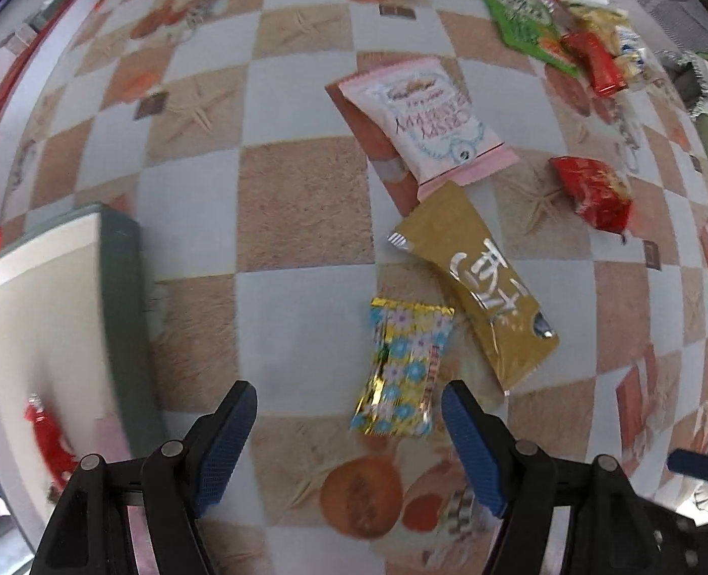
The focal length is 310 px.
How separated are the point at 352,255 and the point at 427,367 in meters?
0.058

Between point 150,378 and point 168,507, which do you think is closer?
point 168,507

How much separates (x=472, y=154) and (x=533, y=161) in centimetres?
5.1

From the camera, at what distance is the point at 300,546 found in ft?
0.395

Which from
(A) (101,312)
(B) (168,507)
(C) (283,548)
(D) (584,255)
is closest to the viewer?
(B) (168,507)

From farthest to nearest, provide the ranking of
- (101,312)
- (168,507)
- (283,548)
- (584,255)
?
1. (584,255)
2. (283,548)
3. (101,312)
4. (168,507)

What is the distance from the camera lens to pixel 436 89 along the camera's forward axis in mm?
128

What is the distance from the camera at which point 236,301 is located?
13.2 cm

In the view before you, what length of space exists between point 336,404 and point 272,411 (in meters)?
0.029

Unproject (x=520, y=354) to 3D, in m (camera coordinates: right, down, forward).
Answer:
(0.077, 0.030, 0.127)

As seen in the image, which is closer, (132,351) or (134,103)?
(132,351)

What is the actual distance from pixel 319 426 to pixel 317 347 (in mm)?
36

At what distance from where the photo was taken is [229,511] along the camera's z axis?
0.121 meters

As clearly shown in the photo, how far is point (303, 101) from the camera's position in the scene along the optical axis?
142mm

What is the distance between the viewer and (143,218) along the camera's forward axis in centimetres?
13.4

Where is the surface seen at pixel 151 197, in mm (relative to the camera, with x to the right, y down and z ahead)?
(-106, -49, 135)

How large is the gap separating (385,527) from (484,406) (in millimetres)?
81

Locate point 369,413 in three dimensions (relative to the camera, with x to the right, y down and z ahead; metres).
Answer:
(0.007, 0.054, 0.126)

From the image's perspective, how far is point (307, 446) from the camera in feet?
0.416

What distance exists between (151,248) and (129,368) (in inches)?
2.37

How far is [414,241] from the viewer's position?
0.126m

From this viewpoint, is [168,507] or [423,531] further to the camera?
[423,531]

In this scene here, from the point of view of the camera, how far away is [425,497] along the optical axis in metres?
0.126
